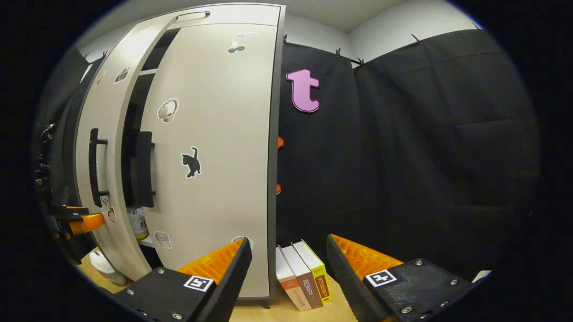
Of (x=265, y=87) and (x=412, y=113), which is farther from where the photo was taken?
(x=412, y=113)

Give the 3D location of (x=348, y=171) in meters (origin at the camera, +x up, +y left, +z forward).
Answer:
(-0.060, -0.293, 0.769)

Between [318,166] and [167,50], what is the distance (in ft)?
2.25

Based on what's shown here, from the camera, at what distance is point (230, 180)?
0.27 m

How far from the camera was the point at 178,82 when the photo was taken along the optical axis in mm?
238

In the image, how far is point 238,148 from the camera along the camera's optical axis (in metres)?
0.27

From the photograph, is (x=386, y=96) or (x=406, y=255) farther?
(x=386, y=96)

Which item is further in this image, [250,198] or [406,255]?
[406,255]

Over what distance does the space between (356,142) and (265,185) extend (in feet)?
2.23

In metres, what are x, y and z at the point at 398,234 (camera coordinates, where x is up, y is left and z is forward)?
(-0.395, -0.533, 0.610)

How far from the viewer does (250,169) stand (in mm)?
278

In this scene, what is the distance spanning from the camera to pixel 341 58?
888 mm

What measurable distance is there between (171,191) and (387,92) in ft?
3.41

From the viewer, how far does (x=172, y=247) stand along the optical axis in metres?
0.24

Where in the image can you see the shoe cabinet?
(240,14)

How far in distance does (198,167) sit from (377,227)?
2.948 feet

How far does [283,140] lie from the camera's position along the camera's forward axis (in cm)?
64.5

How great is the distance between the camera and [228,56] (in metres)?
0.26
